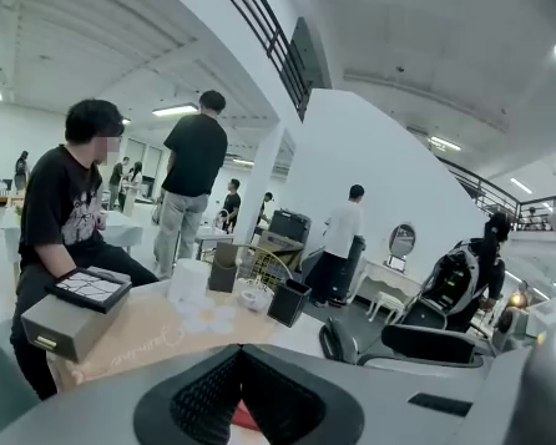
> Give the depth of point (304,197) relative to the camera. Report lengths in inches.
133.5in
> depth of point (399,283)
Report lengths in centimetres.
262.0cm
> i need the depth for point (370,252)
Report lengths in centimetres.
303.9cm
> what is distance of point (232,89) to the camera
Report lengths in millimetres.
2483mm
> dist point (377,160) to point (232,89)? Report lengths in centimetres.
254.4cm
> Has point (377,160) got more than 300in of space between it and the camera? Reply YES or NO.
NO
